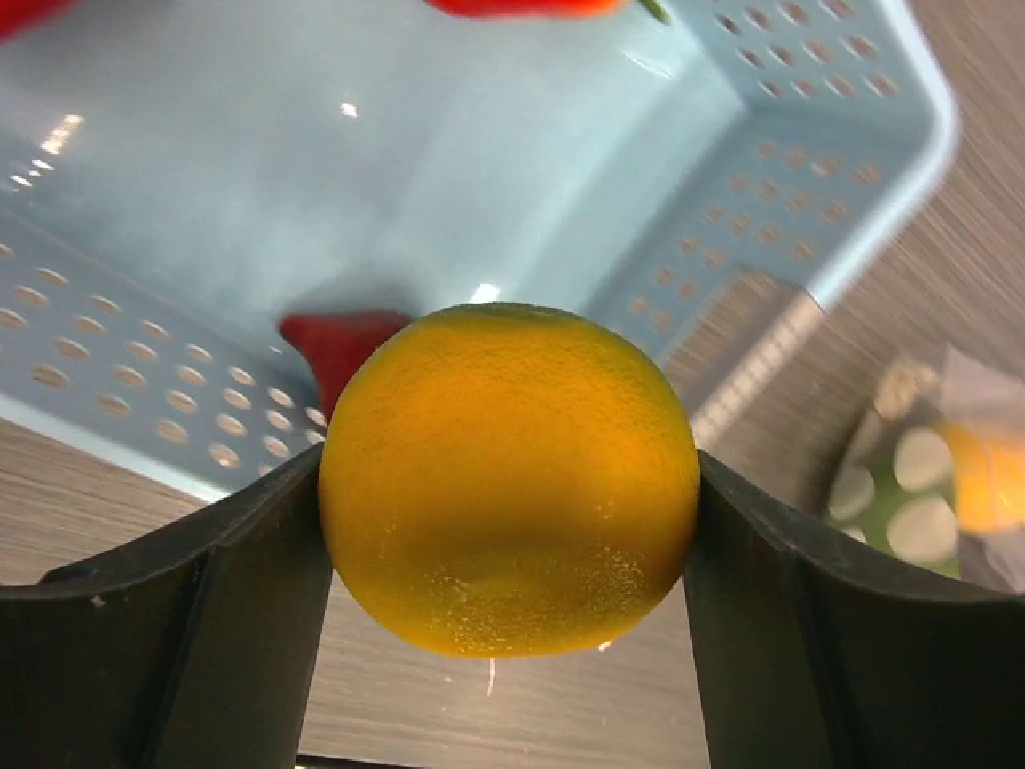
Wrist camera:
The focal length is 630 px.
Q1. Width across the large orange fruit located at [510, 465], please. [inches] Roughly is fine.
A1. 3 in.

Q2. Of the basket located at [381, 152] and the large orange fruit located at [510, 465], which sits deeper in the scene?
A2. The basket.

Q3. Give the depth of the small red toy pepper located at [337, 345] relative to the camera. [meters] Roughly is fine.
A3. 0.21 m.

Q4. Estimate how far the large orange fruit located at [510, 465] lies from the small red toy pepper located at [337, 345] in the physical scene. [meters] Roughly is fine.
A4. 0.12 m.

